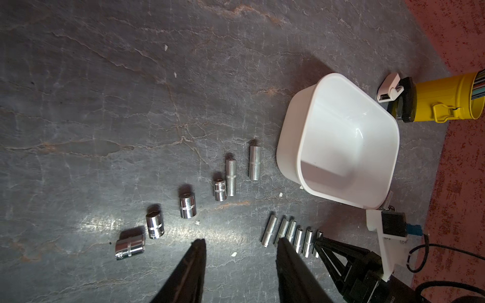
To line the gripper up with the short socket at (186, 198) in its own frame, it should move 6.7 cm to the left and 5.5 cm down.
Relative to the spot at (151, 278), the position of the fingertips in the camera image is higher.
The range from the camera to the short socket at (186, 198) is 20.8 cm.
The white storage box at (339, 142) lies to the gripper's right.
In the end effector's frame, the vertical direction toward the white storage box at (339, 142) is down.
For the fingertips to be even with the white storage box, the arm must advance 25.1 cm.
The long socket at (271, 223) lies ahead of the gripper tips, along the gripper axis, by 13.6 cm.
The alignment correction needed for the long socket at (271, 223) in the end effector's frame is 5.1 cm to the right and 13.9 cm down.
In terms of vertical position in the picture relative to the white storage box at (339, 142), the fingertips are further down.
